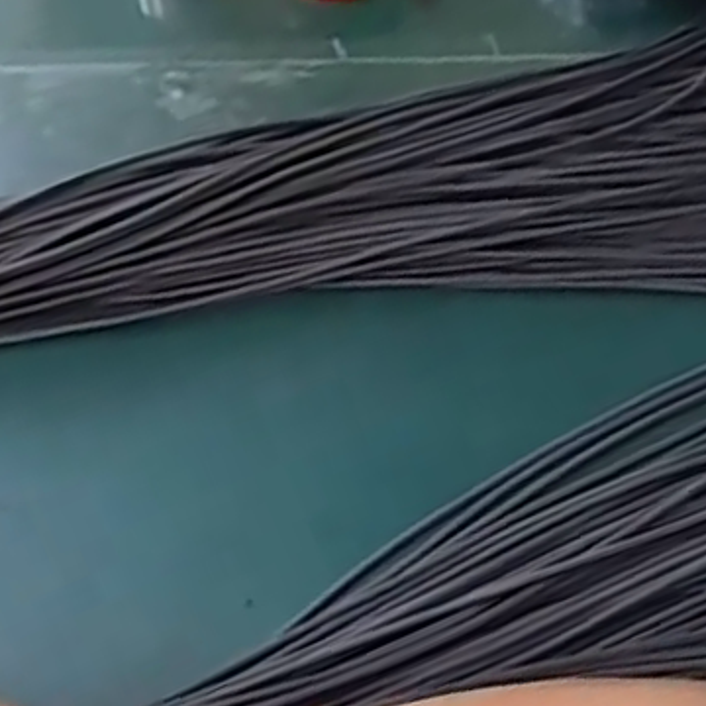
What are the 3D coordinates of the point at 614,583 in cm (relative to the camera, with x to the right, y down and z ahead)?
(11.4, 10.0, 48.9)

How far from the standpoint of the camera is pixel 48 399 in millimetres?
576

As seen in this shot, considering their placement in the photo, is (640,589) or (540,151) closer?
(640,589)

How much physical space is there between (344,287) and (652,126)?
0.213 meters

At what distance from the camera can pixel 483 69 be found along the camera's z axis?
0.727 m

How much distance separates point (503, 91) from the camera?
69.0 cm

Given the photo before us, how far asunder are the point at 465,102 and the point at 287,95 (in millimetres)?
113

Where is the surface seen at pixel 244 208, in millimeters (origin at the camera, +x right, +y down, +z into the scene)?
(-56, -74, 598)

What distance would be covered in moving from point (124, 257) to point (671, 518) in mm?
295

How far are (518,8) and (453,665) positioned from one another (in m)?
0.485

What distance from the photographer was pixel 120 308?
1.907 feet

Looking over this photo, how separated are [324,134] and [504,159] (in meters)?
0.100

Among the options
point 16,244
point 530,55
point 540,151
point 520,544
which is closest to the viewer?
point 520,544

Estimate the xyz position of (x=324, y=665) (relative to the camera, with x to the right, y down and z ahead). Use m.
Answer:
(-0.012, 0.128, 0.465)

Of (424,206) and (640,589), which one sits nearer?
(640,589)

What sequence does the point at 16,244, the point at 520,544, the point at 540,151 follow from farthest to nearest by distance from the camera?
1. the point at 540,151
2. the point at 16,244
3. the point at 520,544

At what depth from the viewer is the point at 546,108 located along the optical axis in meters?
0.677

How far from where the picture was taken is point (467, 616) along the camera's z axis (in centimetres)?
48.0

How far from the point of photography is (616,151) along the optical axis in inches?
25.43

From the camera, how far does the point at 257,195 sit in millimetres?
603

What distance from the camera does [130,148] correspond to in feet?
2.206

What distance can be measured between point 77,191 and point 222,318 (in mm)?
96

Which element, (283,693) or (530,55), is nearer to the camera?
(283,693)
